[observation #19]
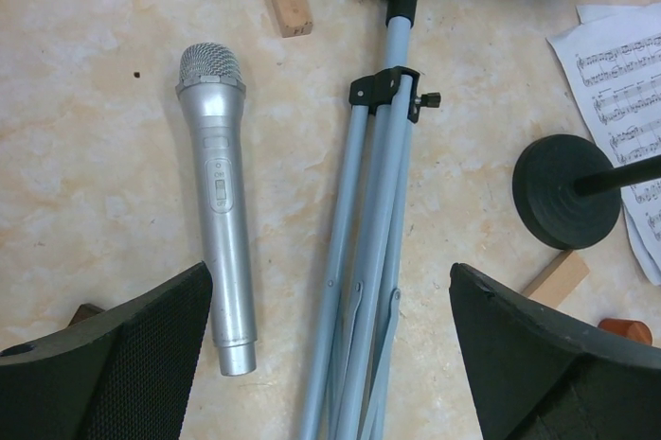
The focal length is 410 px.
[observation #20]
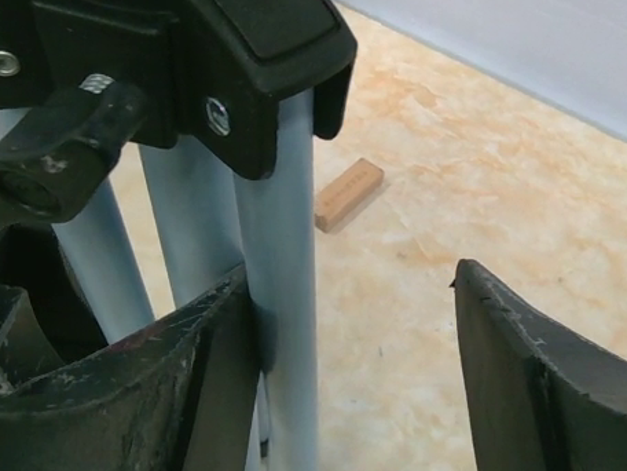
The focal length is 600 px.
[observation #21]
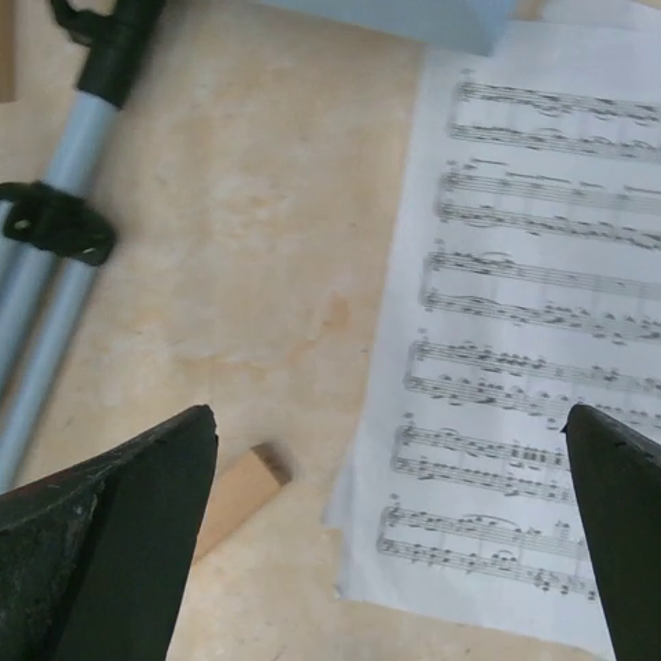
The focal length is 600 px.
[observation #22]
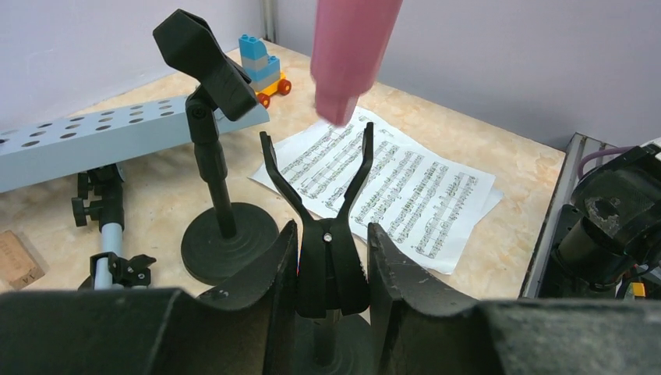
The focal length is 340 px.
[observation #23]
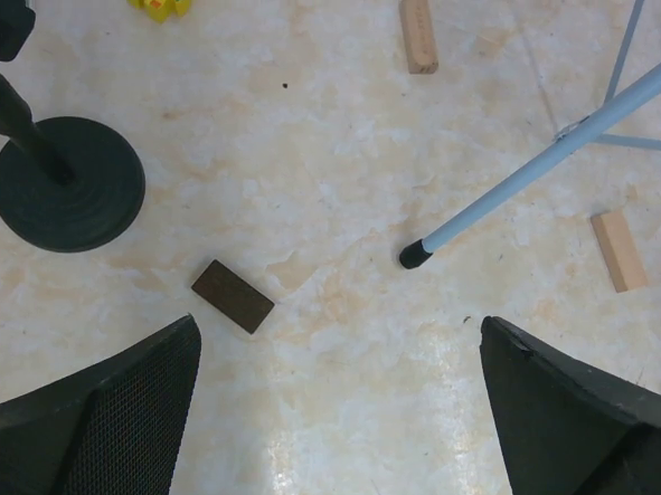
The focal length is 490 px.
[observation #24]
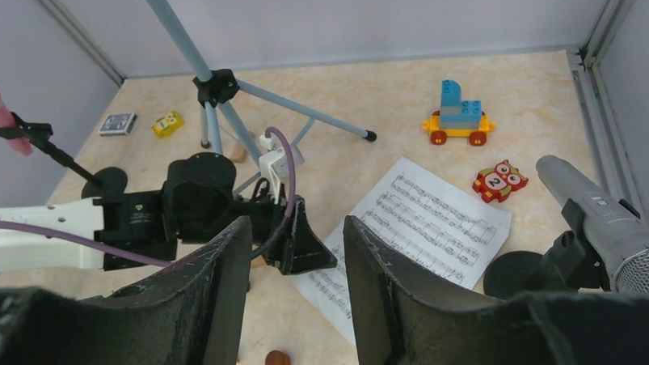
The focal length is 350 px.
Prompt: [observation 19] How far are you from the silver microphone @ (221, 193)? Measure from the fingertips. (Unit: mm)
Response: The gap from the gripper tips to the silver microphone @ (221, 193) is around 155 millimetres.

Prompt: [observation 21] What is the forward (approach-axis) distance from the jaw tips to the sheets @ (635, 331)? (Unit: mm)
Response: Along where the gripper points, the separation between its tips and the sheets @ (635, 331) is 102 millimetres.

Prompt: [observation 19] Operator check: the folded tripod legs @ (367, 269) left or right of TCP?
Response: With the gripper as reference, the folded tripod legs @ (367, 269) sits to the right.

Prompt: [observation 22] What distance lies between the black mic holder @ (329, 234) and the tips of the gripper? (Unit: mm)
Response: Measured at the fingertips, my distance to the black mic holder @ (329, 234) is 17 millimetres.

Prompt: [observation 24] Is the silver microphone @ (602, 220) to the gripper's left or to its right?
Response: To bring the tool in line with the silver microphone @ (602, 220), nudge it right.

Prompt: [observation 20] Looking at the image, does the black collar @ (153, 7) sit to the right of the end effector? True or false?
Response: False

